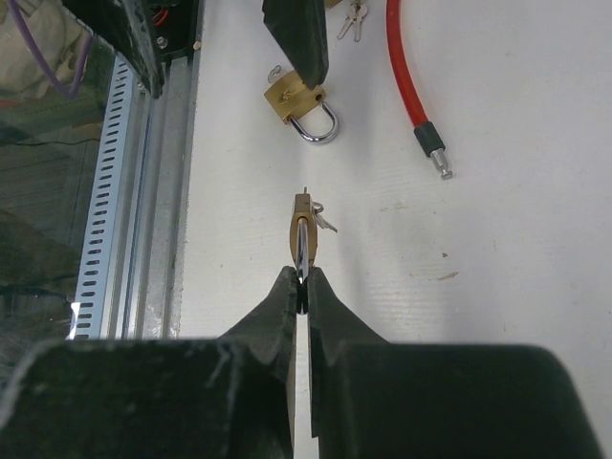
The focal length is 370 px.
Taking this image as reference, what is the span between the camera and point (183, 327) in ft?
1.089

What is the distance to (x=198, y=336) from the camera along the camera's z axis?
326mm

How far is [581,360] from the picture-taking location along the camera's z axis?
0.795 ft

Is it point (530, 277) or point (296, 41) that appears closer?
point (296, 41)

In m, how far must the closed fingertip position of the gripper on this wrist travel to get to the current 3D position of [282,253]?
0.176

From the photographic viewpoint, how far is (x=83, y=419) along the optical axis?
0.031m

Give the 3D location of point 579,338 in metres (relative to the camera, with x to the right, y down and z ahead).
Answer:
(0.182, 0.071, 0.246)

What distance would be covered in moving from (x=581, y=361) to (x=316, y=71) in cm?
24.8

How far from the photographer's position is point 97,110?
1.553 ft

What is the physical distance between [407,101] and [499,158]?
0.292 feet

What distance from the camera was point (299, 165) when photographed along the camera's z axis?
0.344 m

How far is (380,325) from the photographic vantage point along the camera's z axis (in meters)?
0.285

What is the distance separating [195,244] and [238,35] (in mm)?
241

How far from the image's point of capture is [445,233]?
0.951 feet

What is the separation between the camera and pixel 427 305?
279mm

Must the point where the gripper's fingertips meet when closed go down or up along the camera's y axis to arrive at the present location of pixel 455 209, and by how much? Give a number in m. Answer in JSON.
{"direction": "up", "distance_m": 0.035}

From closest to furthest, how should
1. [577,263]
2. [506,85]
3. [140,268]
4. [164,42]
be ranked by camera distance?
[577,263]
[506,85]
[140,268]
[164,42]

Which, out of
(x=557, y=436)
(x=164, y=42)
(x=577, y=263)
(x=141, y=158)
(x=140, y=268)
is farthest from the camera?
(x=164, y=42)

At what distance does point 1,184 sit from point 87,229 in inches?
18.65

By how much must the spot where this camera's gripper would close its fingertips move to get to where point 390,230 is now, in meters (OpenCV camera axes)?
(0.069, -0.019, 0.154)

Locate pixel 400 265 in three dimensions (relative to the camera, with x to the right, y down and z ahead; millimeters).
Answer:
(73, 26, 293)

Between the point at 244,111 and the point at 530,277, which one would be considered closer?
the point at 530,277

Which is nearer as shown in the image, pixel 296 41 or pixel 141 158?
pixel 296 41

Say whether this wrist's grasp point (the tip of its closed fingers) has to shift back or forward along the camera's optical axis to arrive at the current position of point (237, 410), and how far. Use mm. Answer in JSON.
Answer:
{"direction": "back", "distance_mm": 114}

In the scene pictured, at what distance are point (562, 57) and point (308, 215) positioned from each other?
11.07 inches

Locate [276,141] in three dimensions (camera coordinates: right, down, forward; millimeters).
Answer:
(-29, -88, 359)

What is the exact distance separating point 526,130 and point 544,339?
0.528 feet
